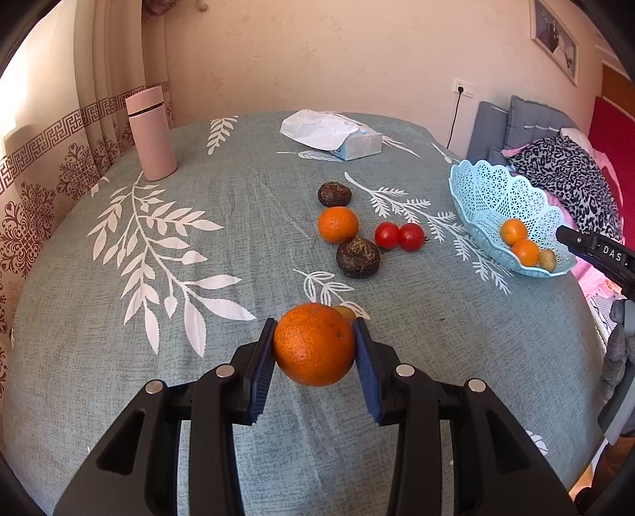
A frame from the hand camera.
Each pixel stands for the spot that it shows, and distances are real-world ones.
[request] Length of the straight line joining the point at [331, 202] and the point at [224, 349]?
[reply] 197 mm
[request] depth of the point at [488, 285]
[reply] 213 mm
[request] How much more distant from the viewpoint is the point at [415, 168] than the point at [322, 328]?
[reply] 281 mm
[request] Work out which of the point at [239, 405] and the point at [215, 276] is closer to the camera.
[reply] the point at [239, 405]
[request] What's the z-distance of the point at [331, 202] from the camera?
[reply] 280 mm
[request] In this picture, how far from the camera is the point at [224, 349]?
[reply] 163 mm
